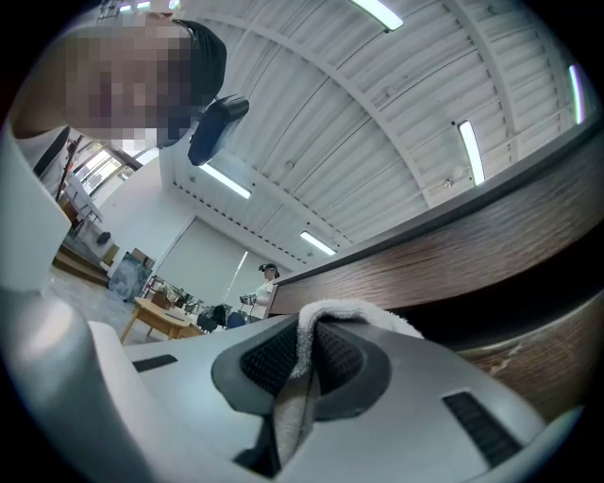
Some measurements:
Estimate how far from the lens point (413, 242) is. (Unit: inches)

About 4.1 inches from the camera.

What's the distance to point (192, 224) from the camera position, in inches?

Its depth is about 134.9 inches.

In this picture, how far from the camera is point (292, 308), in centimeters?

Estimated at 18.7 centimeters.

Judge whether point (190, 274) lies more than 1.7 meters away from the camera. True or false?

True

